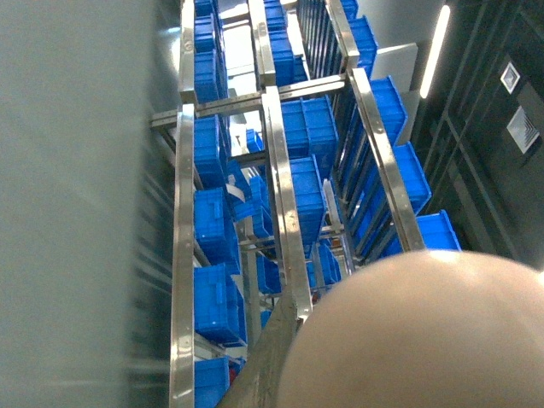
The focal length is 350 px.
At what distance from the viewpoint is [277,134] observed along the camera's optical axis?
200.5 cm

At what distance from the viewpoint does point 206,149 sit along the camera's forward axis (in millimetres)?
2071

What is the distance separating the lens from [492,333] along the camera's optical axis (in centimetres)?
6.3

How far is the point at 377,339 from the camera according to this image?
6.9cm

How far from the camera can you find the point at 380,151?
1716 millimetres

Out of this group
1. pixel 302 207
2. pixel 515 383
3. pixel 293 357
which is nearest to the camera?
pixel 515 383

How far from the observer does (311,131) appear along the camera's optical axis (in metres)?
2.016

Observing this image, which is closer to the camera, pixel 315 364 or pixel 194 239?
pixel 315 364

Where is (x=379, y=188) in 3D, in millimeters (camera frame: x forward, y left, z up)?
(1911, -604, 89)

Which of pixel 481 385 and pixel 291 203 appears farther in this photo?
pixel 291 203

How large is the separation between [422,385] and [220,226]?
1.881 meters

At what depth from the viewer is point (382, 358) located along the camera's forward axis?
0.067 metres

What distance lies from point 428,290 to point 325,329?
0.081 ft

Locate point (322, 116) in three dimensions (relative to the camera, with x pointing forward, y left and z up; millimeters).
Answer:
(2066, -303, 529)

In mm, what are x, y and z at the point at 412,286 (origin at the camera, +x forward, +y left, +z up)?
(73, -30, -18)

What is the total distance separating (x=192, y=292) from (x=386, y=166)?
1127mm

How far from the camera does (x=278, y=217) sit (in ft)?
5.677

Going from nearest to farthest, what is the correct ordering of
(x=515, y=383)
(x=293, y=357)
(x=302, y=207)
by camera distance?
(x=515, y=383), (x=293, y=357), (x=302, y=207)

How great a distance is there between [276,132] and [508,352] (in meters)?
1.998

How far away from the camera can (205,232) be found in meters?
1.900

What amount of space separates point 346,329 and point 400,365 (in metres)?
0.013

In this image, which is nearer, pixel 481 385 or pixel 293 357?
pixel 481 385

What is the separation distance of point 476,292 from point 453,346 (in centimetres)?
1.3
